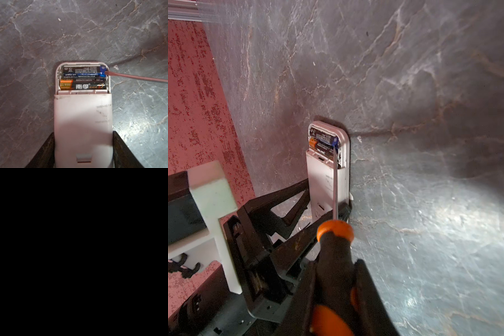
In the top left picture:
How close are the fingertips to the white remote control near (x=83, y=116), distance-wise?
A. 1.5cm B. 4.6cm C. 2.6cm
C. 2.6cm
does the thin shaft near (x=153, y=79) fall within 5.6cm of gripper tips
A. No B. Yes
A. No
